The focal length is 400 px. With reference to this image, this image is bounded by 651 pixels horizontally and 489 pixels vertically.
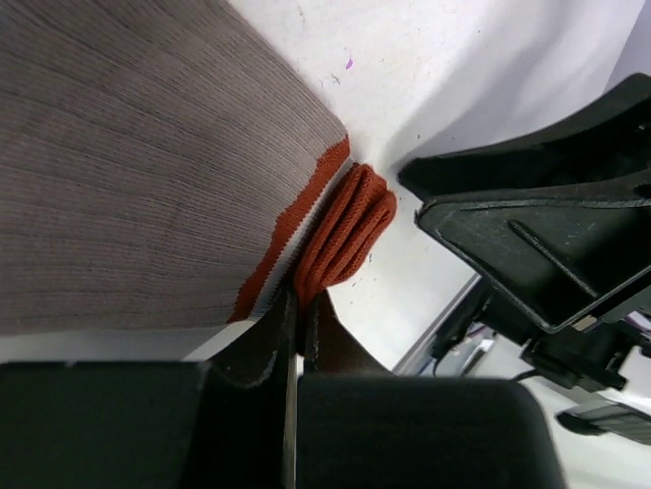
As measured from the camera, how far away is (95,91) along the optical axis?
0.074m

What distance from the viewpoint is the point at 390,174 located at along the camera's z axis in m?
0.176

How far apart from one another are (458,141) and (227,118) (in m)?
0.155

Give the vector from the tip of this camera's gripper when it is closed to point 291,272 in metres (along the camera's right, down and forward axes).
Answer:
(-0.006, -0.008, 0.001)

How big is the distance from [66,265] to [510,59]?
0.231 metres

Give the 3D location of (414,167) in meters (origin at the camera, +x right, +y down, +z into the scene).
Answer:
(0.041, -0.036, 0.179)

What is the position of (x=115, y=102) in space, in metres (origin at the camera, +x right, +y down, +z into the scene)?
(-0.041, -0.028, 0.078)

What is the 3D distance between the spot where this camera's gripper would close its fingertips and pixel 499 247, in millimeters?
79

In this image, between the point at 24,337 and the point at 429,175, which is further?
the point at 429,175

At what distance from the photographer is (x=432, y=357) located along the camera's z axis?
0.450 m

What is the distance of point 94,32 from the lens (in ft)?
0.228

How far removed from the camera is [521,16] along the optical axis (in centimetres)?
20.0

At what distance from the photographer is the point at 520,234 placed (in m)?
0.156

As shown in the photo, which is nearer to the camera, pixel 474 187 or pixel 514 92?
pixel 474 187

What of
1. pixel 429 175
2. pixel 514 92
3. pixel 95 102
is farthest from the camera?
pixel 514 92

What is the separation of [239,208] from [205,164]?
19mm

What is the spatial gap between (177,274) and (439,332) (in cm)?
35.6

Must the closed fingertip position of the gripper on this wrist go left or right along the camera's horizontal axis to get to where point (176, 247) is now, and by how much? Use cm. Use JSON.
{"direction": "left", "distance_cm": 3.3}

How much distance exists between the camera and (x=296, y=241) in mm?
142

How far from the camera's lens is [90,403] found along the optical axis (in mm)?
32

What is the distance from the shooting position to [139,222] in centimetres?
9.4

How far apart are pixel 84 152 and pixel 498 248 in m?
0.145

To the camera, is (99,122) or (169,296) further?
(169,296)

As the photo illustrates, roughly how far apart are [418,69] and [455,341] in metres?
0.381

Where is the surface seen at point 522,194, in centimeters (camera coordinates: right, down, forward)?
(7.5, -2.0, 14.9)

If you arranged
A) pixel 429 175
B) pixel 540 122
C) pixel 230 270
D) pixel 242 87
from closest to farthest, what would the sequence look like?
pixel 242 87, pixel 230 270, pixel 429 175, pixel 540 122

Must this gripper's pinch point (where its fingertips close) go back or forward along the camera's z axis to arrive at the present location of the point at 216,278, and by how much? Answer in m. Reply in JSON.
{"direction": "back", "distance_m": 0.029}
